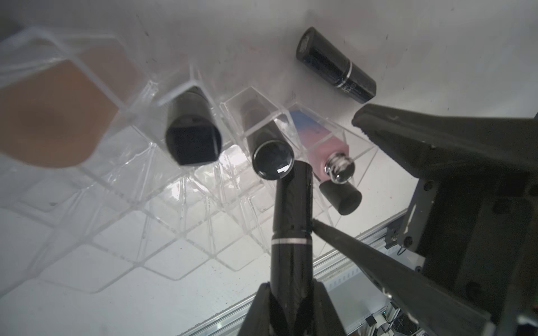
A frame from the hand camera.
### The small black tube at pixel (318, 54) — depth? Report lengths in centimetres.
13.7 cm

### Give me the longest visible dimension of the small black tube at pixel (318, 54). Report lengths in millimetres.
77 mm

